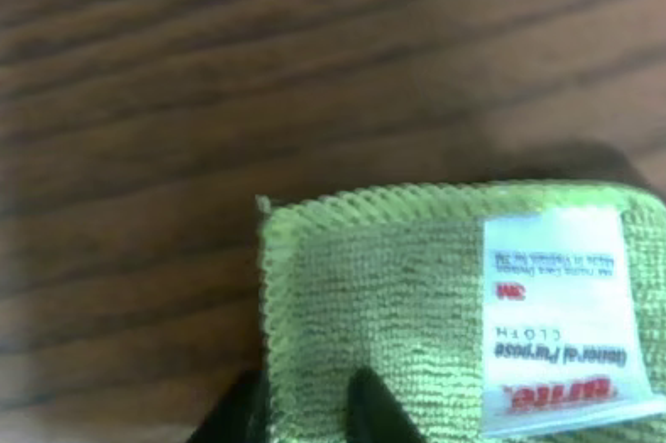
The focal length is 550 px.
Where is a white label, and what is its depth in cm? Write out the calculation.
Location: (556, 318)
Endpoints: (543, 211), (576, 429)
Size in pixels = sqrt((576 - 543)**2 + (429 - 211)**2) = 220 px
True size ~ 3.7 cm
Depth = focal length * true size / size in pixels = 550 * 3.7 / 220 = 9.2 cm
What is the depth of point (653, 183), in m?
0.096
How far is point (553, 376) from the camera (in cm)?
9.1
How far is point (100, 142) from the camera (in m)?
0.088
